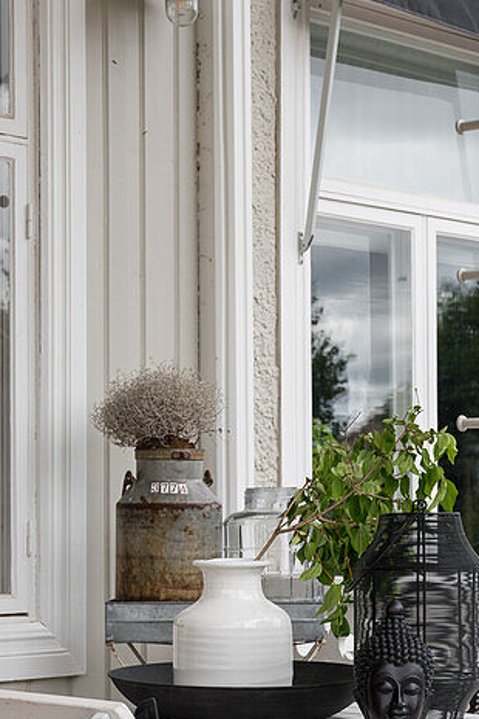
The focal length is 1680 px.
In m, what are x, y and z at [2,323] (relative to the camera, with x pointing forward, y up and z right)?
(4.70, 0.10, -0.66)

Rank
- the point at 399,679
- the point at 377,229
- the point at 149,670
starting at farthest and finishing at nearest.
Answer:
the point at 377,229 > the point at 149,670 > the point at 399,679

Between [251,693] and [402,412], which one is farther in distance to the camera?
[402,412]

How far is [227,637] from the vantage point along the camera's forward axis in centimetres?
324

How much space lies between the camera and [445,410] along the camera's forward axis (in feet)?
21.7

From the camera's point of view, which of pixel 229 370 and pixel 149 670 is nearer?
pixel 149 670

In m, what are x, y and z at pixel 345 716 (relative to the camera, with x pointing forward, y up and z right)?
(3.48, -0.75, 0.22)

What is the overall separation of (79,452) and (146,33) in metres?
1.29

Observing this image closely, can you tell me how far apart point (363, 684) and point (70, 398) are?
2.00m

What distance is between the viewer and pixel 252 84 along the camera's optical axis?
18.9ft

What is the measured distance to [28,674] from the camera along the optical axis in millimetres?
4595

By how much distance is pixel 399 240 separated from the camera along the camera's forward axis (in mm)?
6472

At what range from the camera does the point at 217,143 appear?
5210 mm

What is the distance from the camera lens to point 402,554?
3.14 metres

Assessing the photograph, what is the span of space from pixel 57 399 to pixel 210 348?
618 mm

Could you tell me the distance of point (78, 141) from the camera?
4872mm

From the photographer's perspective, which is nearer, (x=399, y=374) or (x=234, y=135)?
(x=234, y=135)

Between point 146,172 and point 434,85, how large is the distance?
1961 millimetres

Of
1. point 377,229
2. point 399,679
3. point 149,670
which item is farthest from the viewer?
point 377,229

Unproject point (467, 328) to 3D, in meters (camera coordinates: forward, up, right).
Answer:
(6.73, 0.12, 0.91)

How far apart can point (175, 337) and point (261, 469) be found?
713 millimetres

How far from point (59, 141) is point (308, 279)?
55.2 inches

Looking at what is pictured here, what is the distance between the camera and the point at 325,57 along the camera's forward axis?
20.1 feet
